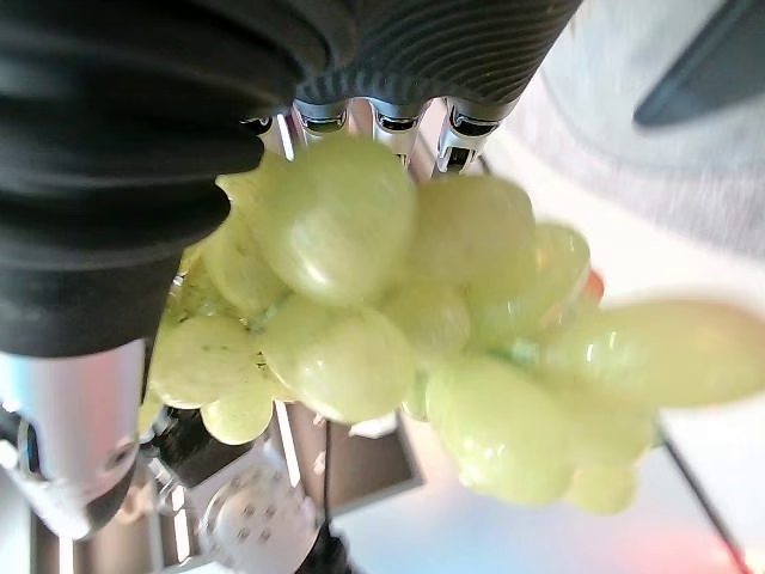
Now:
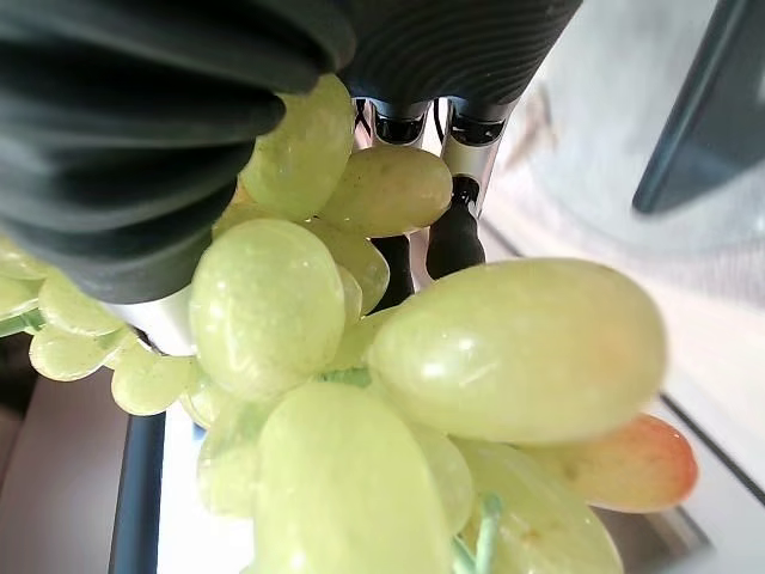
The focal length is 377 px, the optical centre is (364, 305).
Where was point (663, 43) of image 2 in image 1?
out of view
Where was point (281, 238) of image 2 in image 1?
moved
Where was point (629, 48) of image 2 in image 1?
out of view
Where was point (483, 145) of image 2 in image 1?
on the gripper
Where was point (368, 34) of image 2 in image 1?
on the gripper
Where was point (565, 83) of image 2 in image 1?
out of view
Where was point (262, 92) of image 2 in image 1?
on the gripper
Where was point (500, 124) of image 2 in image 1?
on the gripper
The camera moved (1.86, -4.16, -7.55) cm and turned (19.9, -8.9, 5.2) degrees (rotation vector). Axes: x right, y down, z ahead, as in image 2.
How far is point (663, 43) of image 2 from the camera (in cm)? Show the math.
Match in image 1: out of view, so can't triangulate
Depth ≈ 44.7 cm
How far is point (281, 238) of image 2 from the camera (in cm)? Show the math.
Match in image 1: it moved, so can't triangulate
Depth ≈ 7.0 cm
